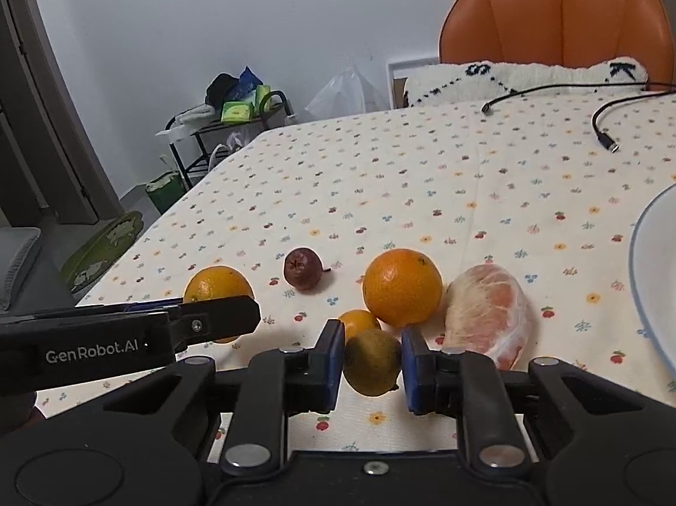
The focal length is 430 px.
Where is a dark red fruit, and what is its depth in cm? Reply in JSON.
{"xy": [304, 268], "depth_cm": 26.6}
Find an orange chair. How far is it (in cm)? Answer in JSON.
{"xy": [558, 19], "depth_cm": 73.9}
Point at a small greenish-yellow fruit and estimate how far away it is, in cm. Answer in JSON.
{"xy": [373, 361], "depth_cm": 12.4}
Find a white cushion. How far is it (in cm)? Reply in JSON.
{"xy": [520, 76], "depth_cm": 72.5}
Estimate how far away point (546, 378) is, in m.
0.082
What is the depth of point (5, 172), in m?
2.635
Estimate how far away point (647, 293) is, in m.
0.158
